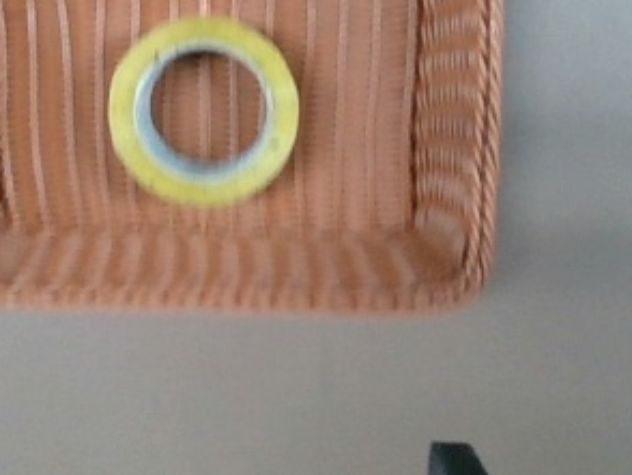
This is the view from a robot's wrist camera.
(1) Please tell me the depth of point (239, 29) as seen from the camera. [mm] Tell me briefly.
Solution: Looks like 472 millimetres.
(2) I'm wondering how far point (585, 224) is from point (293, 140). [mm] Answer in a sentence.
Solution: My estimate is 211 millimetres.
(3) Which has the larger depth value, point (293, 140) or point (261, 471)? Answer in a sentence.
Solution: It's point (261, 471).
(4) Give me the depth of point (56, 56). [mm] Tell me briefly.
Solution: Looks like 518 millimetres.
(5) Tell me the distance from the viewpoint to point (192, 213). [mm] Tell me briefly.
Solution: Around 546 millimetres.
